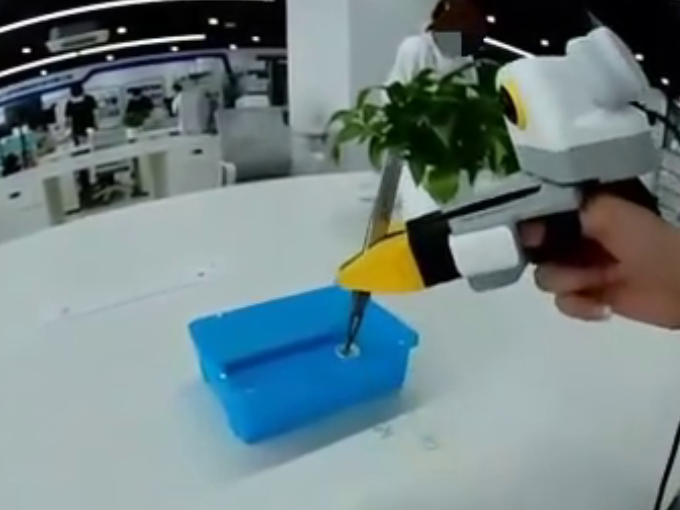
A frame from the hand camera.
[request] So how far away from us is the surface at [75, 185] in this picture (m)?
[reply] Roughly 4.027 meters
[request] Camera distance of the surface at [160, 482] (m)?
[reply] Roughly 0.252 meters
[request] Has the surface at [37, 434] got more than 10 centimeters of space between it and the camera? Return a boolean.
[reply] True
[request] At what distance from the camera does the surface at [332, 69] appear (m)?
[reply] Roughly 3.114 meters
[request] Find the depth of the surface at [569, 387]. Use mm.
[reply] Roughly 378 millimeters
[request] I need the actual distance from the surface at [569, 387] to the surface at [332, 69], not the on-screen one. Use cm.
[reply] Roughly 316.8 centimeters
